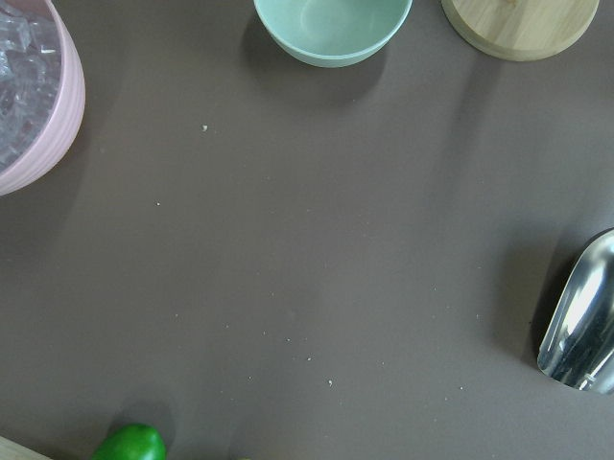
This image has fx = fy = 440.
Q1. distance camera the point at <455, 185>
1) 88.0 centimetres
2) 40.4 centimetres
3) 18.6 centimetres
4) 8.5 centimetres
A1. 2

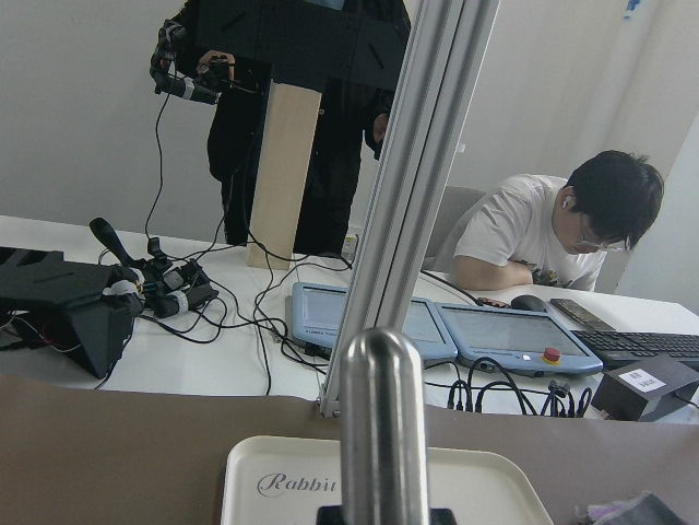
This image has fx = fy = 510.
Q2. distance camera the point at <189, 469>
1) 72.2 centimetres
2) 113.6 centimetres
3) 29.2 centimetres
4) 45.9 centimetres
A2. 4

